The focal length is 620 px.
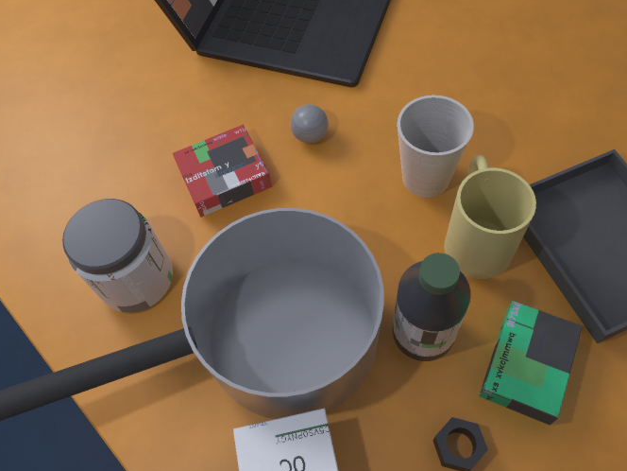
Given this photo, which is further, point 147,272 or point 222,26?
point 222,26

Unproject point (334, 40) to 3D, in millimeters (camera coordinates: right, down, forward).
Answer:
(26, -241, 771)

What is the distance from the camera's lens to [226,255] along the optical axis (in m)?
0.583

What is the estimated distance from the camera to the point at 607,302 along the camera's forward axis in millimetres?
597

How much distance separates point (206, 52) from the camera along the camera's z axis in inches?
30.61

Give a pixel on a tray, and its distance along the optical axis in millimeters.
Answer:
(614, 247), 624 millimeters

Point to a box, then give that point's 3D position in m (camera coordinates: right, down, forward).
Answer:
(222, 170), at (-0.098, -0.069, 0.667)

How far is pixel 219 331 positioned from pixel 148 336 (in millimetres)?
71

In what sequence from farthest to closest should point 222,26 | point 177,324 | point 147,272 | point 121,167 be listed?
point 222,26 > point 121,167 > point 177,324 > point 147,272

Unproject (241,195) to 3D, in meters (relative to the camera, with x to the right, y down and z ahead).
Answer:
(-0.078, -0.043, 0.673)

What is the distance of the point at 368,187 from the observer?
679 mm

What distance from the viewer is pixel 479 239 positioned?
1.822 ft

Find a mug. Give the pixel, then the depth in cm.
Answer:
(491, 210), 62.6 cm

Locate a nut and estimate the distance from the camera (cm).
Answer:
[470,433], 53.4 cm

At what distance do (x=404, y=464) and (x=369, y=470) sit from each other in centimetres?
3.1

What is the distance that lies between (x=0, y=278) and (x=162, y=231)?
175 millimetres

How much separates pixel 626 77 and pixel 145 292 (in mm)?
593

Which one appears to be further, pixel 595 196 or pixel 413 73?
pixel 413 73

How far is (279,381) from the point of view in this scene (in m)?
0.578

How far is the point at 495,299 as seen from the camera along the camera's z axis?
0.608 metres

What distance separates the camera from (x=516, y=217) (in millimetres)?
598
